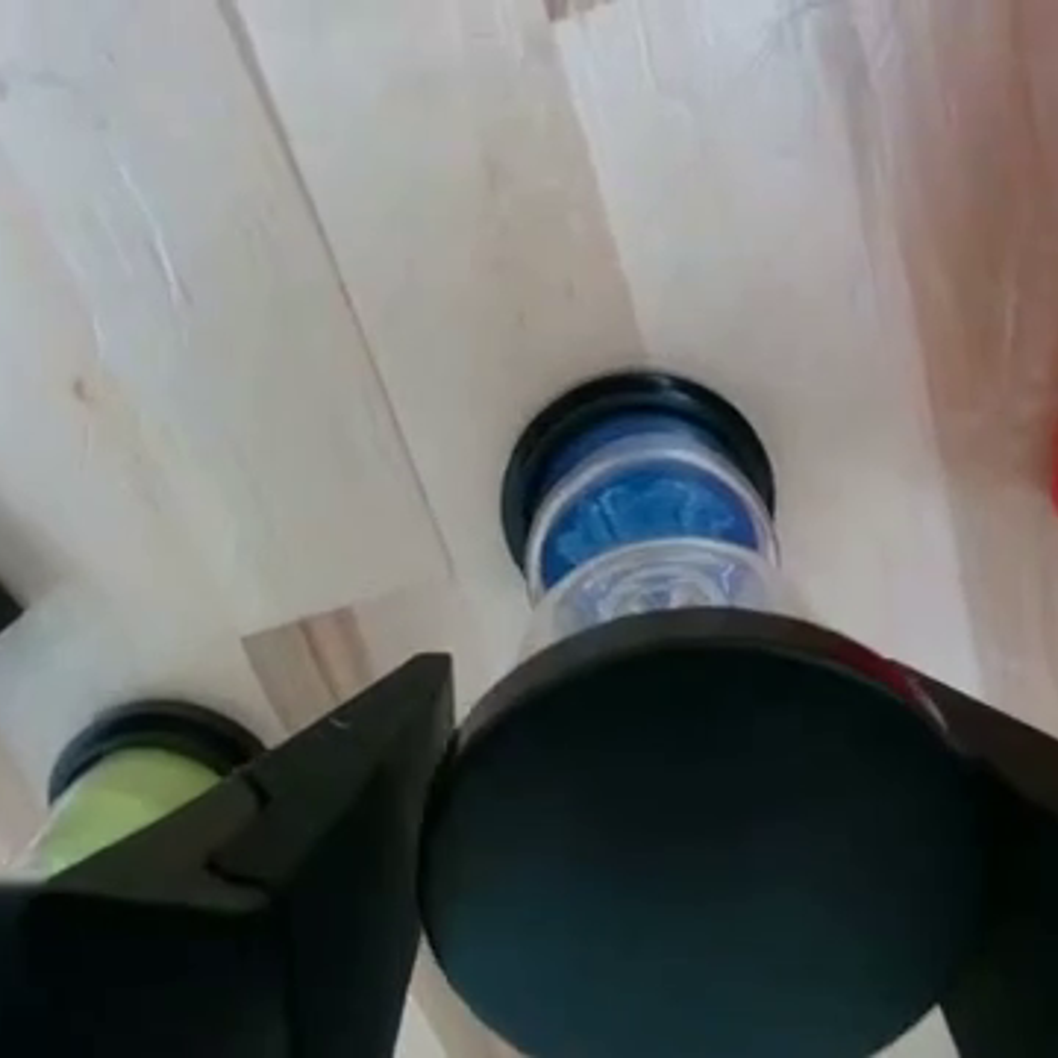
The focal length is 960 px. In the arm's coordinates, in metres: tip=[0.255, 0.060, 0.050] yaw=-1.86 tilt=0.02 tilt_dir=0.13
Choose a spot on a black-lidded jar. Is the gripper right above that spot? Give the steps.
Black-lidded jar: at (697, 853)
Where the gripper would land: (659, 699)
Error right in the image ≈ 0.000 m
Error up in the image ≈ 0.007 m, ignoring height (the point only appears below the landing spot because of the viewpoint)
Image right, in the arm's axes = (cos(yaw), sin(yaw)) = (cos(-1.86), sin(-1.86)) = (-0.285, -0.958)
Image up, in the arm's axes = (-sin(yaw), cos(yaw)) = (0.958, -0.285)
Move = error right * image right + error up * image up = 0.000 * (-0.285, -0.958) + 0.007 * (0.958, -0.285) = (0.007, -0.002) m
Goal = tip + move = (0.255, 0.060) + (0.007, -0.002) = (0.262, 0.058) m
Length of the move = sqrt(0.007^2 + (-0.002)^2) = 0.007 m
Lined up (within 0.02 m)? 0.007 < 0.02, so yes
